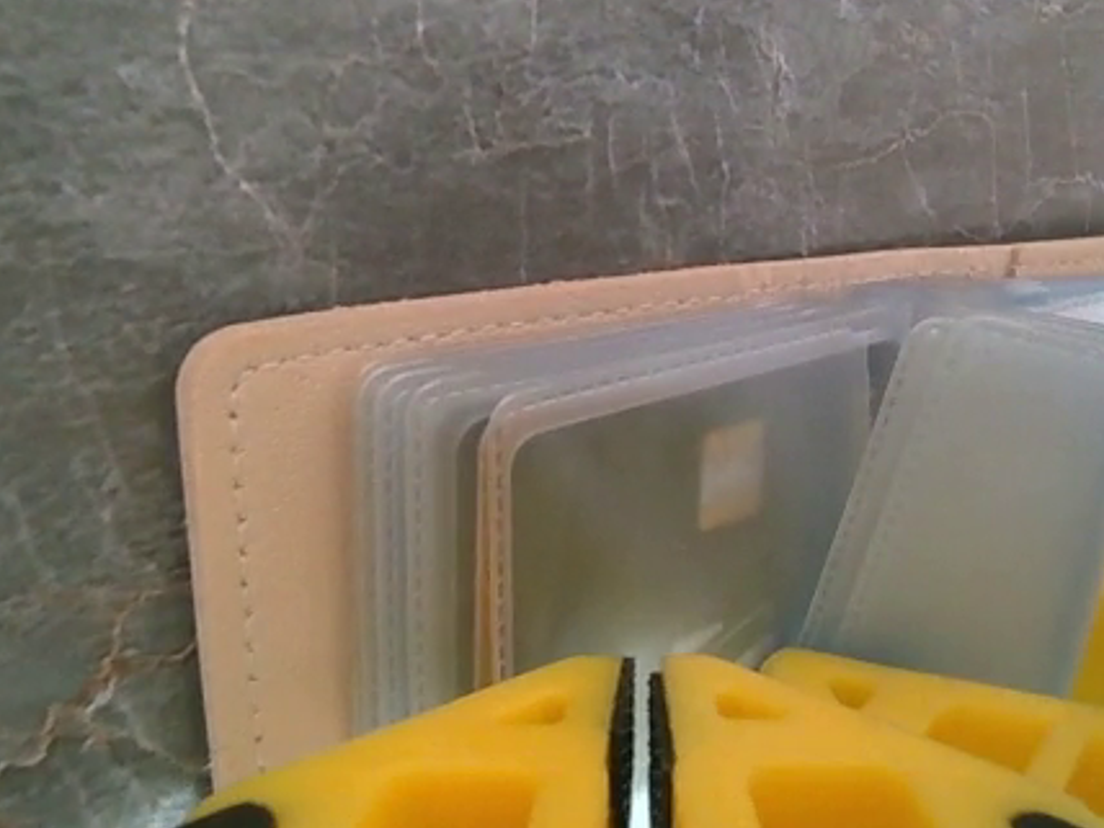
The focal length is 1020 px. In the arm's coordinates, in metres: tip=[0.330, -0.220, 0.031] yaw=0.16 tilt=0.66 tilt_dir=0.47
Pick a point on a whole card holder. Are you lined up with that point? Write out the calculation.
Whole card holder: at (279, 481)
Spot straight below the gripper: (589, 658)
Error right in the picture ≈ -0.026 m
Error up in the picture ≈ 0.022 m
Picture right, in the arm's axes = (cos(yaw), sin(yaw)) = (cos(0.16), sin(0.16)) = (0.987, 0.159)
Picture up, in the arm's axes = (-sin(yaw), cos(yaw)) = (-0.159, 0.987)
Move = error right × picture right + error up × picture up = -0.026 × (0.987, 0.159) + 0.022 × (-0.159, 0.987) = (-0.029, 0.018) m
Goal = tip + move = (0.330, -0.220) + (-0.029, 0.018) = (0.301, -0.202) m
Distance to move = √((-0.029)² + 0.018²) = 0.034 m
Lined up (within 0.02 m)? 0.034 ≥ 0.02, so no
